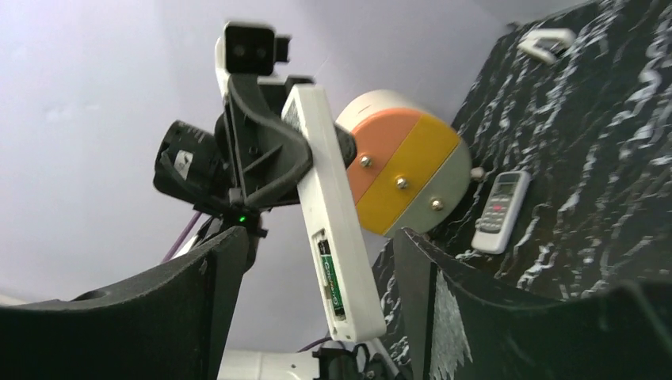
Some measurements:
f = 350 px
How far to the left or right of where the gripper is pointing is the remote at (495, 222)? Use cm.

25.0 centimeters right.

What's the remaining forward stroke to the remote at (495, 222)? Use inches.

8.3 inches.

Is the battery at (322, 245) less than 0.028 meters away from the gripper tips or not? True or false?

False.

